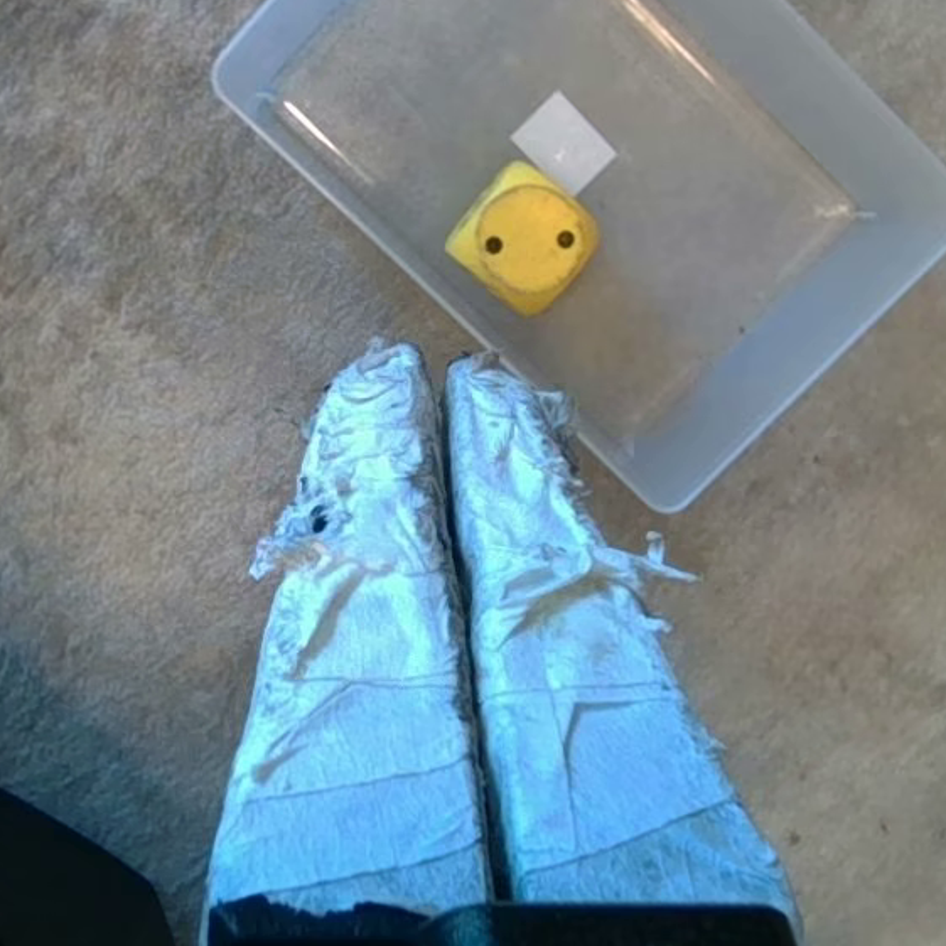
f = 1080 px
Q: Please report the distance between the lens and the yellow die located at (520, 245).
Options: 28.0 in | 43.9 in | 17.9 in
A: 17.9 in
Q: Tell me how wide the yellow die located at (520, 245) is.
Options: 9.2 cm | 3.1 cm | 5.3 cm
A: 5.3 cm
